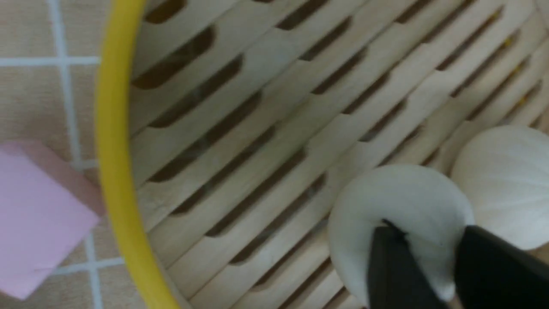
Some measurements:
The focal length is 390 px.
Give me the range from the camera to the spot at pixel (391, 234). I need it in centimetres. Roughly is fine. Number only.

11

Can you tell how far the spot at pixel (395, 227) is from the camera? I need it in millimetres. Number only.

113

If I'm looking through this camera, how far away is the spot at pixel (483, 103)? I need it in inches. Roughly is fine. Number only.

8

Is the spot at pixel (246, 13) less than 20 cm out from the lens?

Yes

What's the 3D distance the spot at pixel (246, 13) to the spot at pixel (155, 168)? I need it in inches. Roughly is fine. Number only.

3

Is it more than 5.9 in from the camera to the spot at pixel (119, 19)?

No

